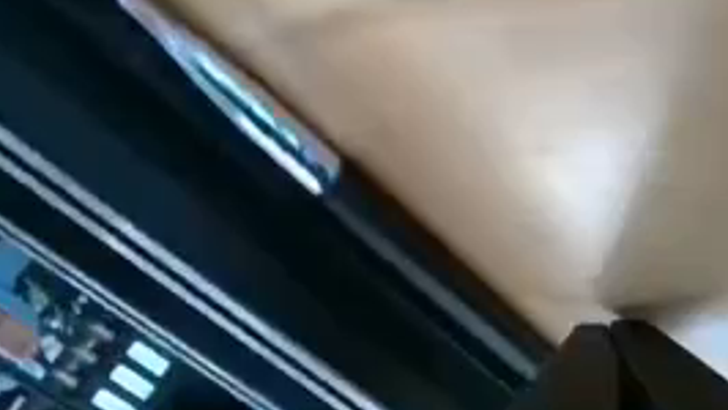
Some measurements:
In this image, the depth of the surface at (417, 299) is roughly 11.8 centimeters.
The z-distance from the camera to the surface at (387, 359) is 12.0 centimeters.
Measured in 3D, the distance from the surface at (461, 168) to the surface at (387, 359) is 3.5 centimeters.
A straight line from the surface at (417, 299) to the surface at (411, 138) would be 3.0 centimeters long.
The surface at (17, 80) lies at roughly 10.1 centimeters from the camera.
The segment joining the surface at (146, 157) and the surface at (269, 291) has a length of 2.2 centimeters.
